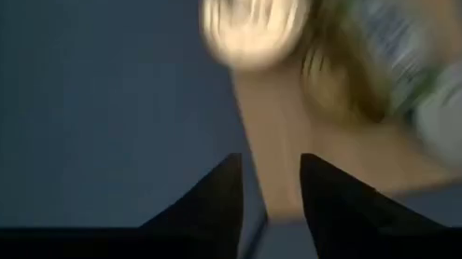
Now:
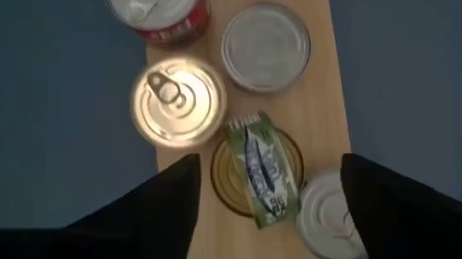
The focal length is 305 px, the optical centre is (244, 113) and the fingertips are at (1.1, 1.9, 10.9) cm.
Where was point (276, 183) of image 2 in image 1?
[410, 32]
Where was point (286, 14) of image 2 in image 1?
out of view
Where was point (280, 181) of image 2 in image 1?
[413, 32]
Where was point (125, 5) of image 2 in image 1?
out of view
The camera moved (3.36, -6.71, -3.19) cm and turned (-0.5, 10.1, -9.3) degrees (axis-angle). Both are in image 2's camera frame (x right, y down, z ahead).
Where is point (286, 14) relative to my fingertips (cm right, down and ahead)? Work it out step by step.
Match in image 1: out of view, so can't triangulate
Estimated depth: about 27.0 cm
Right of the camera = (x - centre x) * depth / focal length = (286 - 244) * 27.0 / 305 = 3.7 cm
Down from the camera = (y - centre y) * depth / focal length = (14 - 113) * 27.0 / 305 = -8.8 cm
From the fingertips = (right, down, depth) - fingertips = (3.7, -8.8, 27.0) - (1.1, 1.9, 10.9) = (2.6, -10.7, 16.1) cm
Would the fingertips close on that exact spot? no
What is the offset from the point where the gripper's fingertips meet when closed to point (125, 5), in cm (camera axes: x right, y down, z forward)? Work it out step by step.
Match in image 1: out of view, so can't triangulate
Estimated depth: about 25.7 cm
Right of the camera: about -10.2 cm
Down from the camera: about -9.2 cm
From the fingertips = (right, down, depth) - fingertips = (-10.2, -9.2, 25.7) - (1.1, 1.9, 10.9) = (-11.3, -11.1, 14.8) cm
Would the fingertips close on that exact spot? no
